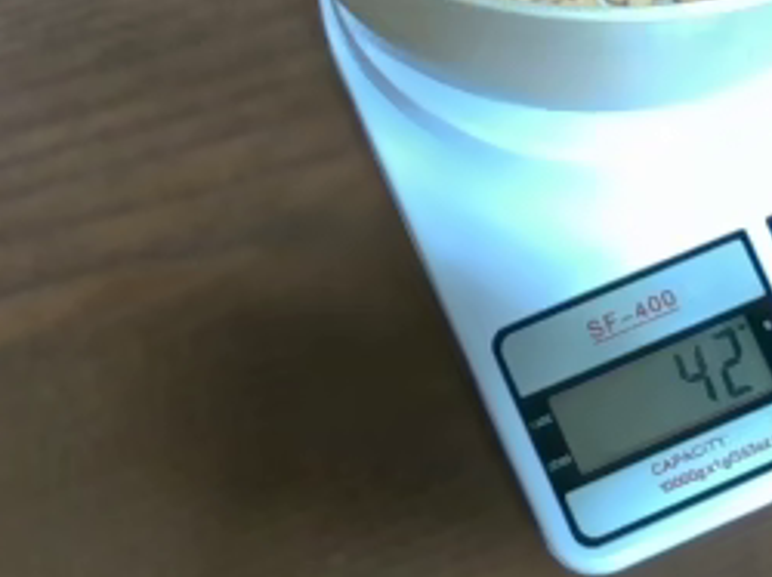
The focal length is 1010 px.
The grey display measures 1.9 centimeters across.
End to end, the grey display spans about 5.1 centimeters.
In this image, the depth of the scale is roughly 24.1 centimeters.
